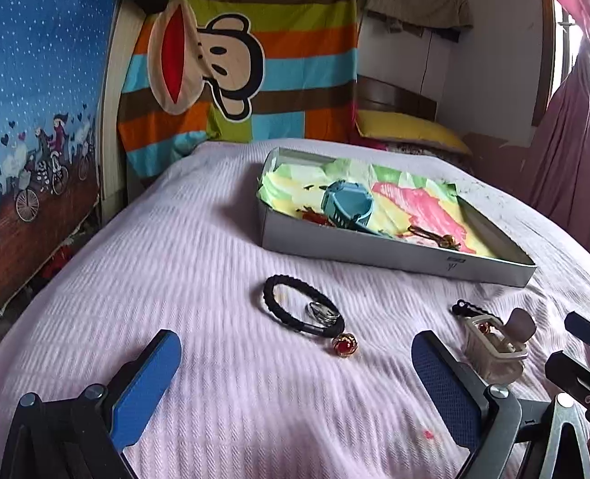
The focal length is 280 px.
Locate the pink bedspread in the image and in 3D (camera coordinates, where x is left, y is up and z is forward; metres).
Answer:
(210, 255), at (0.056, -0.010, 0.177)

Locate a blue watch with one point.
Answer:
[346, 207]

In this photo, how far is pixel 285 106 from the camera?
1405 millimetres

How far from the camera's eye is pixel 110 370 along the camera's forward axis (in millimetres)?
85

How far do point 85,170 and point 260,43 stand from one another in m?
1.146

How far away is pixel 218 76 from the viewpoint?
1211 millimetres

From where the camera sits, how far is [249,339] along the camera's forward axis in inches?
5.10

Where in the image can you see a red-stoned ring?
(344, 345)

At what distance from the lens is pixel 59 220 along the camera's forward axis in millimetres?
667

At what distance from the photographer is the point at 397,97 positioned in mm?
1601

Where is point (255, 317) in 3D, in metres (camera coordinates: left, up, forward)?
(0.022, -0.042, 0.146)

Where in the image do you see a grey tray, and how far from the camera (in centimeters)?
(372, 252), 22.6 centimeters

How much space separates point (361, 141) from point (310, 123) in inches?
13.00

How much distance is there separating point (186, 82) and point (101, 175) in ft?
1.947

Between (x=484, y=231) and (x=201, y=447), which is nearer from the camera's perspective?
(x=201, y=447)

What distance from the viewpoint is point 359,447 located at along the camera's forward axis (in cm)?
9.1

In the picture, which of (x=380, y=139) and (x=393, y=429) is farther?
(x=380, y=139)

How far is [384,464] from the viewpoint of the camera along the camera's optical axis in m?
0.084

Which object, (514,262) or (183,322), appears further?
(514,262)

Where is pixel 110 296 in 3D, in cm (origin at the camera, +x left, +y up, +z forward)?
(9.8, -2.9, 12.1)

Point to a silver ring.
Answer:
(322, 311)

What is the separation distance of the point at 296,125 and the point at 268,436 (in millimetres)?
1505

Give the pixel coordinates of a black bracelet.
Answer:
(301,307)
